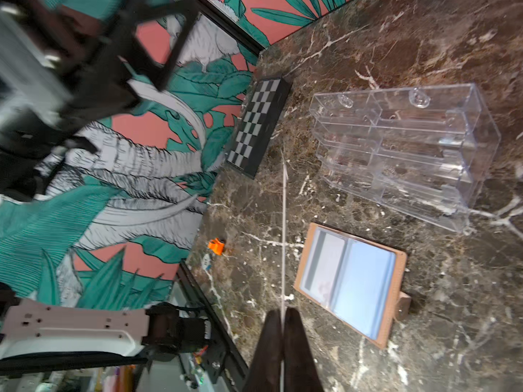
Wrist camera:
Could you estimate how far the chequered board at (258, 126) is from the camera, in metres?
0.603 metres.
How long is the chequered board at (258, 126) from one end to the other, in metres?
0.233 metres.
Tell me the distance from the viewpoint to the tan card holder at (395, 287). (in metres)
0.283 metres.
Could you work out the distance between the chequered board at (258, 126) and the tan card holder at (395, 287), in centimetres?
44.4 centimetres.
